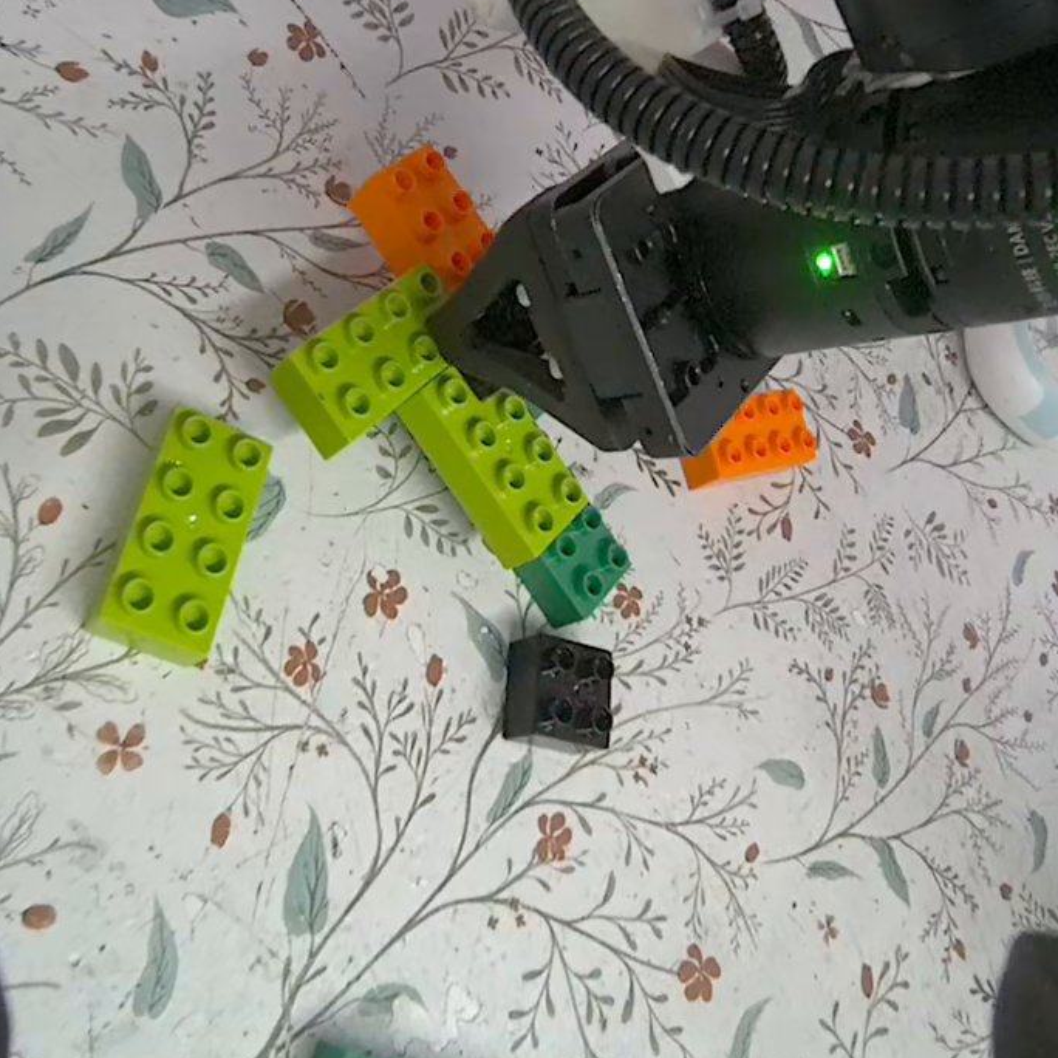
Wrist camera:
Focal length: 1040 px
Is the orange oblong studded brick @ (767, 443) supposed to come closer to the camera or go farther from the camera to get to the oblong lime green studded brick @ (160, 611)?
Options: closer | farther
closer
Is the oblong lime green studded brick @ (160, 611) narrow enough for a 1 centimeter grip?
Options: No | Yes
No
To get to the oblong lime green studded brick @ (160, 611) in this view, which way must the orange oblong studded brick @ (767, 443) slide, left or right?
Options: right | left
left
